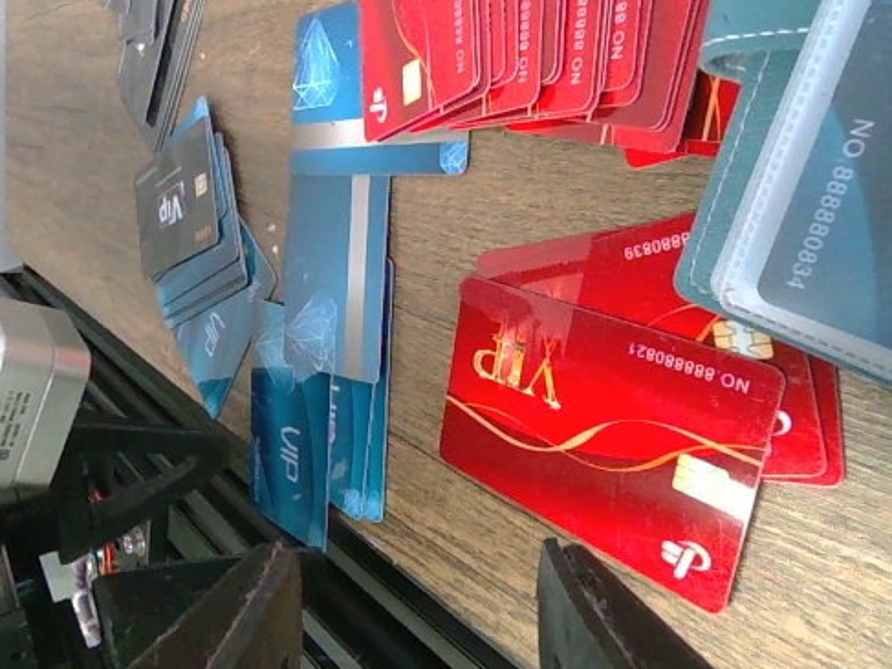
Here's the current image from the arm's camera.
Q: If a level laser beam moves upward across the image from its bottom, which of the red card at 623,429 or the blue card at 339,213 does it cross first?
A: The red card.
Q: A guess about which side of the red card at 623,429 the blue card at 339,213 is on turned out correct. Which side was guessed, right or left?
A: Left.
Q: As the camera sees it, on which side, right or left, is the red card at 623,429 free to be touched without a sideways swipe also catching the blue card at 339,213?
A: Right.
Q: If a depth map placed the blue card at 339,213 at the distance where the red card at 623,429 really is, would the mapped distance for the blue card at 339,213 be too low or too high?
A: Too low.
